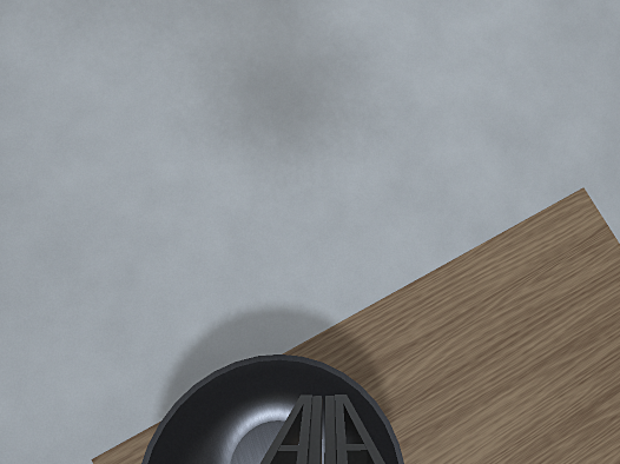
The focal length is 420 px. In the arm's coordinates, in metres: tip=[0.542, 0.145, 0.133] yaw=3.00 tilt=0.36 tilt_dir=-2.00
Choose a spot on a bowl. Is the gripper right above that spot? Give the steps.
Bowl: pixel (228, 452)
Going straight down, the gripper lands at: (299, 357)
Gap right in the picture ~ -0.041 m
Gap up in the picture ~ -0.057 m
Picture right, in the arm's axes = (cos(yaw), sin(yaw)) = (cos(3.00), sin(3.00)) = (-0.990, 0.141)
Picture up, in the arm's axes = (-sin(yaw), cos(yaw)) = (-0.141, -0.990)
Move = gap right * picture right + gap up * picture up = -0.041 * (-0.990, 0.141) + (-0.057) * (-0.141, -0.990) = (0.049, 0.051) m
Target = tip + move = (0.542, 0.145) + (0.049, 0.051) = (0.591, 0.196) m
Length of the move = sqrt(0.049**2 + 0.051**2) = 0.071 m
Lined up (within 0.02 m)? 0.071 >= 0.02, so no
